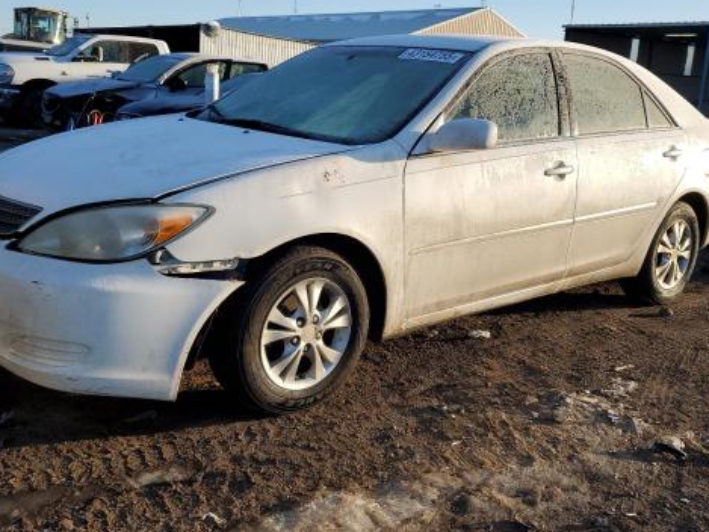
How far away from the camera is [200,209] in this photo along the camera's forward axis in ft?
9.56

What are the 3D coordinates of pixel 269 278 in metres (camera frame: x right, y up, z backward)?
(-0.33, -0.05, -3.05)

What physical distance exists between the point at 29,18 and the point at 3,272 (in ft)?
90.8

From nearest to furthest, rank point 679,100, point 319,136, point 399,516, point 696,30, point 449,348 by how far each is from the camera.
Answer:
point 399,516, point 319,136, point 449,348, point 679,100, point 696,30

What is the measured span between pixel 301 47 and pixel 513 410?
27974 mm

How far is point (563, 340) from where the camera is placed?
178 inches

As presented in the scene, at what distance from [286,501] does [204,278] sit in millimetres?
848

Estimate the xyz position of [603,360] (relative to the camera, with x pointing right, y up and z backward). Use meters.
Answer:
(1.34, -0.51, -4.26)

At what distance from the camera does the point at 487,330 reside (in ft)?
15.1

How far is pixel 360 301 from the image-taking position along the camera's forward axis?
3.38 m

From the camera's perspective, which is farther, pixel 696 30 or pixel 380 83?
pixel 696 30

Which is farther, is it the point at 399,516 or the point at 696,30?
the point at 696,30

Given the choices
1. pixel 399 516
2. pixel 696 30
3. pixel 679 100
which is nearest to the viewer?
pixel 399 516

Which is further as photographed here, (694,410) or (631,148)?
(631,148)

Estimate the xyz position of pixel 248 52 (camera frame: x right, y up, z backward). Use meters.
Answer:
(-3.70, 7.48, -27.13)

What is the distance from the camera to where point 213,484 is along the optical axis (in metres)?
2.77

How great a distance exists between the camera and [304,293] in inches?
126

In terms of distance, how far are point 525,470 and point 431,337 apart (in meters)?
1.45

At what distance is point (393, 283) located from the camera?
3.50 m

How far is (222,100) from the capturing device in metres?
4.44

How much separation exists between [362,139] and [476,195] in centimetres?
63

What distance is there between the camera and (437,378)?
385 cm

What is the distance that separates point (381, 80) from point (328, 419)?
1737 millimetres
